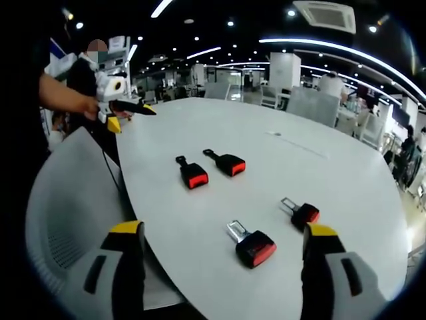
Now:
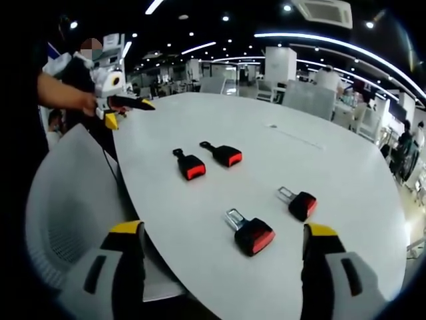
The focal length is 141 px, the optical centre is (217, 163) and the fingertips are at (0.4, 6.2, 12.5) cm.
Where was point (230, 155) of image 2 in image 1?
[234, 164]
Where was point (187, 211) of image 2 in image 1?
[188, 221]
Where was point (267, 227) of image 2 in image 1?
[269, 239]
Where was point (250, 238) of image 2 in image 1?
[251, 251]
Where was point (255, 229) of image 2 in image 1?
[257, 242]
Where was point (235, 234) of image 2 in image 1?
[237, 246]
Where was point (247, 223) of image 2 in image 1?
[249, 235]
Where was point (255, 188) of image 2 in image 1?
[258, 199]
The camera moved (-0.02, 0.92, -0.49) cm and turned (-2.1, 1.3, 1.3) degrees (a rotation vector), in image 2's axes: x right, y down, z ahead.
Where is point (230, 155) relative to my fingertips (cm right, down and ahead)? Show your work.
Match in image 1: (234, 164)
Lens distortion: small
Corrected for the turn = (234, 164) rotated by (2.1, -1.3, -1.3) degrees = (231, 158)
Shift in y = 158 − 155 = 3 px, too small to triangulate
Depth ≈ 34.3 cm
Right of the camera ≈ 3.2 cm
Down from the camera ≈ -2.2 cm
From the fingertips = (right, down, depth) − fingertips = (3.2, -2.2, 34.3) − (0.4, 6.2, 12.5) = (2.8, -8.4, 21.8) cm
Between the fingers? no
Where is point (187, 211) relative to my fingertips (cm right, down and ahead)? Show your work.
Match in image 1: (188, 221)
Lens distortion: small
Corrected for the turn = (188, 221) rotated by (2.1, -1.3, -1.3) degrees = (186, 216)
Shift in y = 216 − 211 = 5 px, too small to triangulate
Depth ≈ 24.6 cm
Right of the camera ≈ -5.6 cm
Down from the camera ≈ 8.8 cm
From the fingertips = (right, down, depth) − fingertips = (-5.6, 8.8, 24.6) − (0.4, 6.2, 12.5) = (-6.0, 2.6, 12.1) cm
Between the fingers? no
